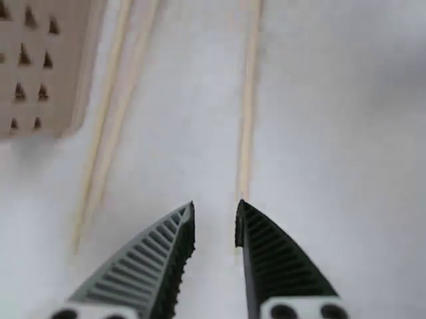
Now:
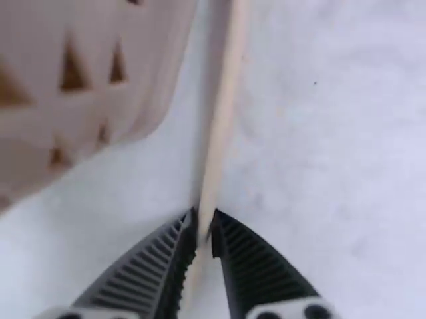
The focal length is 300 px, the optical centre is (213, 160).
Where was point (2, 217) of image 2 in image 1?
out of view
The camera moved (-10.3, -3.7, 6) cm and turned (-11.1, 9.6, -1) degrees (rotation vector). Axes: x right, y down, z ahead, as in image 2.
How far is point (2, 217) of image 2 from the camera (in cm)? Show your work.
In image 1: out of view, so can't triangulate
Depth ≈ 13.1 cm
